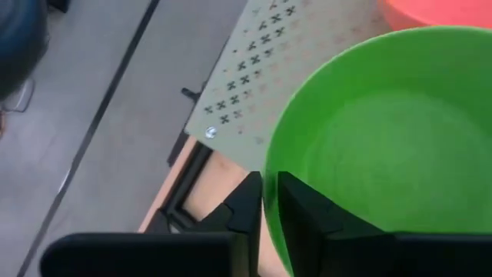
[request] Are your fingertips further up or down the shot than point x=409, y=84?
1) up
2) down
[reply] 2
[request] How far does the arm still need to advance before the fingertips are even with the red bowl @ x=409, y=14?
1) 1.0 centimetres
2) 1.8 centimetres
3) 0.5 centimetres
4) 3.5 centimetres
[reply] 4
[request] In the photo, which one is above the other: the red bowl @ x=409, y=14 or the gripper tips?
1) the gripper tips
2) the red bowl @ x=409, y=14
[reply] 2
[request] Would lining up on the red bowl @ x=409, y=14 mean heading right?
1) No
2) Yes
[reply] 2
